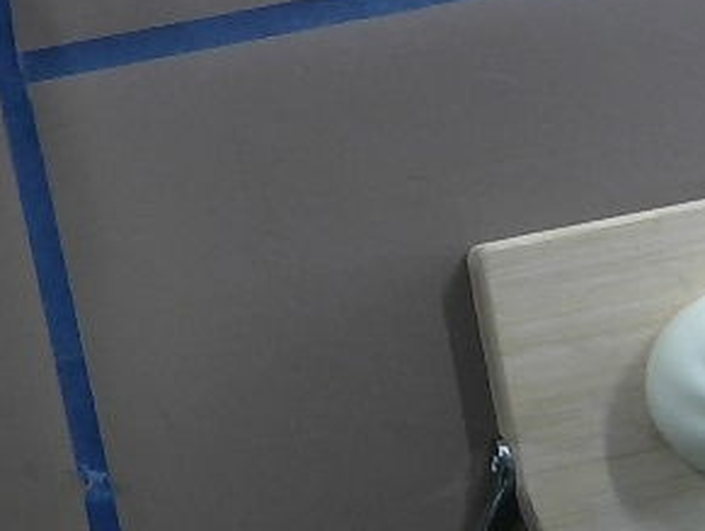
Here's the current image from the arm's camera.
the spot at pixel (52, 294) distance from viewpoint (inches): 14.1
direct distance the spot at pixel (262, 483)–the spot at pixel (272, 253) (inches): 3.0
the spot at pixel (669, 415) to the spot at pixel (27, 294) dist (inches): 8.0
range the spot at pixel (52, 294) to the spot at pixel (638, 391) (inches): 7.5
